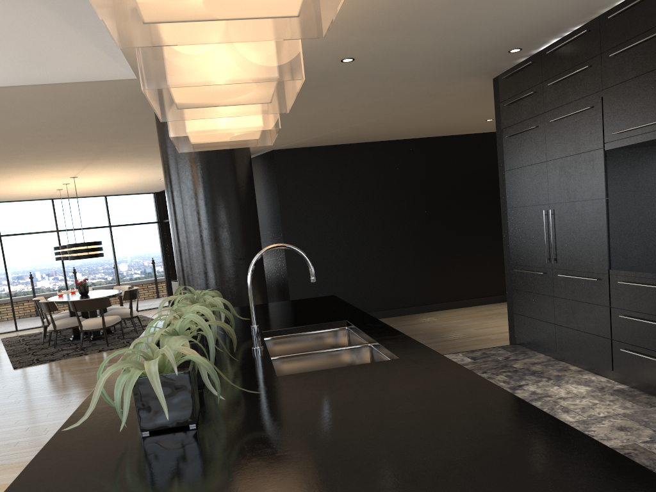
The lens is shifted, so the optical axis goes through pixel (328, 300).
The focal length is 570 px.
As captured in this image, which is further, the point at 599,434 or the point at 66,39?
the point at 66,39

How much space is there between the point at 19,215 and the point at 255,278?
9314mm

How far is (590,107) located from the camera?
3918 mm

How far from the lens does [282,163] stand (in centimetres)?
842

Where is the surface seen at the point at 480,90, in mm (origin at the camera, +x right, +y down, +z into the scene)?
(1551, -2136, 5764)

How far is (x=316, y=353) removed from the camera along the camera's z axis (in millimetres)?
2315

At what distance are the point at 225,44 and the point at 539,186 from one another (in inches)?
138

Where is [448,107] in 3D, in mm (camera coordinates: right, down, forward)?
(1378, -2213, 6488)

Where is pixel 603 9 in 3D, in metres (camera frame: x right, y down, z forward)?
(1.79, -1.88, 3.67)

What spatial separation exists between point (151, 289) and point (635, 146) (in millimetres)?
11575

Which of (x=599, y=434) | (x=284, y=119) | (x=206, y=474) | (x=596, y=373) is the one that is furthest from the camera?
(x=284, y=119)

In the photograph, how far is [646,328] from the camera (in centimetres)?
367

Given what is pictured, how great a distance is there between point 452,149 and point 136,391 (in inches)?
325

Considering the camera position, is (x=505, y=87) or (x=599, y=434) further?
(x=505, y=87)

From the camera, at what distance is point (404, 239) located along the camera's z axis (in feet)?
29.1

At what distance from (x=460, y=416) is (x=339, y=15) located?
275 cm

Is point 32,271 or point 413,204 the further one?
point 32,271

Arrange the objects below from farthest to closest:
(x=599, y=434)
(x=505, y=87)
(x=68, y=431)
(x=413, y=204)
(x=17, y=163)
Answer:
(x=413, y=204), (x=17, y=163), (x=505, y=87), (x=599, y=434), (x=68, y=431)

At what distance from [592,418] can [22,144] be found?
603 cm

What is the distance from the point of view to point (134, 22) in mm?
1446

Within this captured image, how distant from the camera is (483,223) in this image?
908cm

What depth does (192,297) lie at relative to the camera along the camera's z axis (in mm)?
2575

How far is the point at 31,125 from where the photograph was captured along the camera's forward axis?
5219 mm
